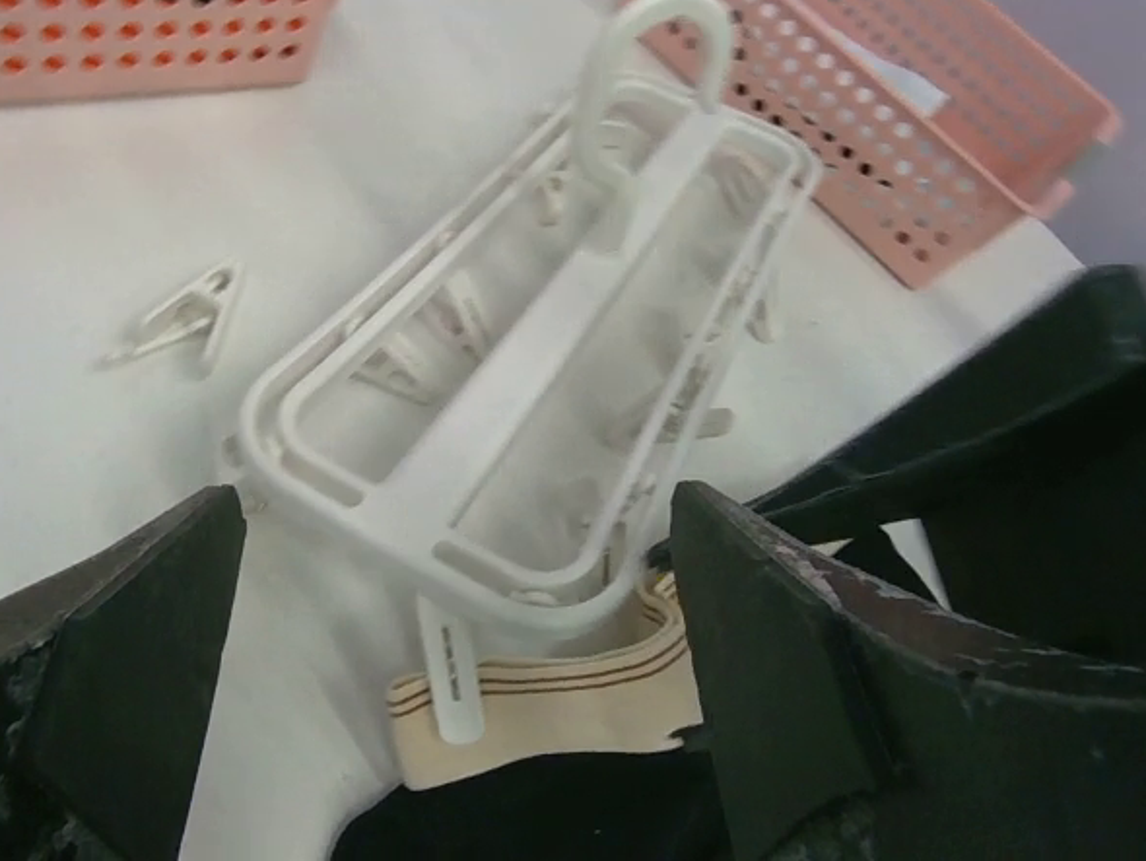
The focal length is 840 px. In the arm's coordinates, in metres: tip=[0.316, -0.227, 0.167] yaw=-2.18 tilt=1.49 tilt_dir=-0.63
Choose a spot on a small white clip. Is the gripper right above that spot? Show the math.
Small white clip: pixel (195, 315)
Spot straight below the gripper: (310, 715)
Error right in the picture ≈ -0.062 m
Error up in the picture ≈ 0.145 m
Picture right, in the arm's axes = (cos(yaw), sin(yaw)) = (cos(-2.18), sin(-2.18)) = (-0.572, -0.820)
Picture up, in the arm's axes = (-sin(yaw), cos(yaw)) = (0.820, -0.572)
Move = error right · picture right + error up · picture up = -0.062 · (-0.572, -0.820) + 0.145 · (0.820, -0.572) = (0.154, -0.032) m
Goal = tip + move = (0.316, -0.227) + (0.154, -0.032) = (0.470, -0.259) m
Distance to move = √(0.154² + (-0.032)²) = 0.157 m
Lined up (within 0.02 m)? 0.157 ≥ 0.02, so no
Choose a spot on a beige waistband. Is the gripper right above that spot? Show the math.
Beige waistband: pixel (606, 704)
Spot straight below the gripper: (310, 715)
Error right in the picture ≈ 0.085 m
Error up in the picture ≈ -0.001 m
Picture right, in the arm's axes = (cos(yaw), sin(yaw)) = (cos(-2.18), sin(-2.18)) = (-0.572, -0.820)
Picture up, in the arm's axes = (-sin(yaw), cos(yaw)) = (0.820, -0.572)
Move = error right · picture right + error up · picture up = 0.085 · (-0.572, -0.820) + (-0.001) · (0.820, -0.572) = (-0.049, -0.069) m
Goal = tip + move = (0.316, -0.227) + (-0.049, -0.069) = (0.267, -0.296) m
Distance to move = √((-0.049)² + (-0.069)²) = 0.085 m
Lined up (within 0.02 m)? 0.085 ≥ 0.02, so no
